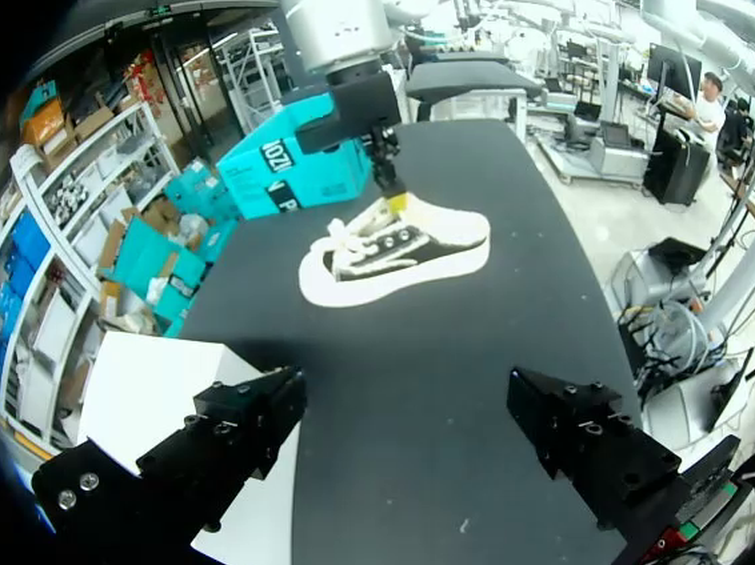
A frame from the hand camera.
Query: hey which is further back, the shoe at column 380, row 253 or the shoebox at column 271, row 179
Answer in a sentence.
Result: Looking at the shoe at column 380, row 253 and the shoebox at column 271, row 179, the one further back is the shoebox.
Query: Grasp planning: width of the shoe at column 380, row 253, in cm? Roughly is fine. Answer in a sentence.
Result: The shoe at column 380, row 253 is approximately 12cm in width.
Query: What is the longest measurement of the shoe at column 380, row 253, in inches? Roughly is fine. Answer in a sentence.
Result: The length of the shoe at column 380, row 253 is about 10in.
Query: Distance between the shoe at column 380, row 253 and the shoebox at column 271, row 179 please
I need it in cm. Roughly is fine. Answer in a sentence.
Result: Going straight from the shoe at column 380, row 253 to the shoebox at column 271, row 179 covers 33cm.
